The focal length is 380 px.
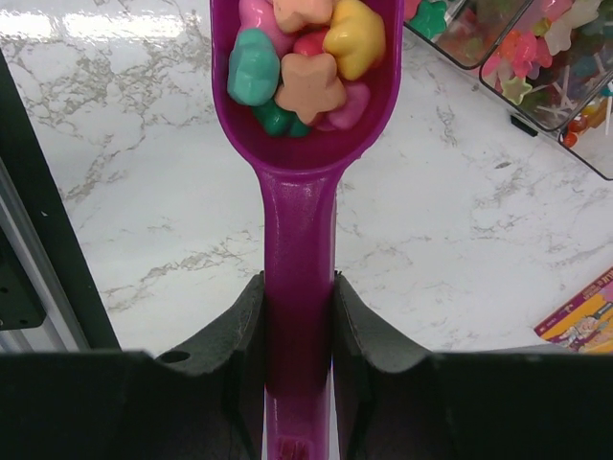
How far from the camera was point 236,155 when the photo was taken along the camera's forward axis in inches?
11.03

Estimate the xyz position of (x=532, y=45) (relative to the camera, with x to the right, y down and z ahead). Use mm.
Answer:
(150, -122, 245)

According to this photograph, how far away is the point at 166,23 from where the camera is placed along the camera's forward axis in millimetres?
223

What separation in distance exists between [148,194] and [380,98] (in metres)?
0.227

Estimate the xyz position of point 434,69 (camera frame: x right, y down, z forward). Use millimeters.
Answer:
(92, -115, 264)

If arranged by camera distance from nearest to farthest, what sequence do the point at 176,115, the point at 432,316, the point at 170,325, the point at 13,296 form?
the point at 176,115 < the point at 13,296 < the point at 170,325 < the point at 432,316

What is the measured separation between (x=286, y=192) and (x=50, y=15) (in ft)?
0.673

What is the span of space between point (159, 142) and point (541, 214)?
35.3 cm

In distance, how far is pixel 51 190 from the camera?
0.908 ft

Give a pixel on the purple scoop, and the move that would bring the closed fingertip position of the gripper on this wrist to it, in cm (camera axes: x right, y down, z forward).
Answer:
(299, 225), offset (0.0, -2.2, -3.5)

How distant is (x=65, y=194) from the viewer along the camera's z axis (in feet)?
0.911

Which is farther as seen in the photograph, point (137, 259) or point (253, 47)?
point (137, 259)

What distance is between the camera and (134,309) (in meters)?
0.358

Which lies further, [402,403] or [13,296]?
[13,296]

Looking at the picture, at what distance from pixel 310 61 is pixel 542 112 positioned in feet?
0.774

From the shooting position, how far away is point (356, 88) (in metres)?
0.116

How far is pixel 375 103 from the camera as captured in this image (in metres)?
0.113

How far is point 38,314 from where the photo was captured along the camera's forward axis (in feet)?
1.092
